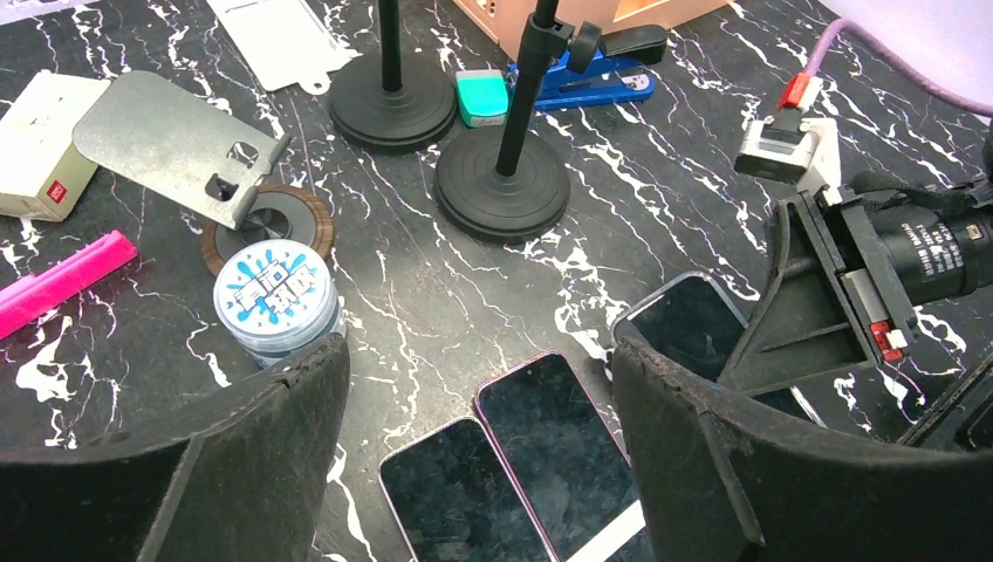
Quick one: lateral offset from the jaws to the round blue-and-white tin at (x=278, y=307)? Tell me briefly.
Answer: 11.4 centimeters left, approximately.
What lateral offset do the fingertips have to make up to be aligned with the metal stand at (x=395, y=108)? Tell me briefly.
Answer: That's 7.6 centimeters left.
does the pink marker at (x=35, y=293) fall within 20 centimeters of gripper tips
Reply YES or NO.
Answer: NO
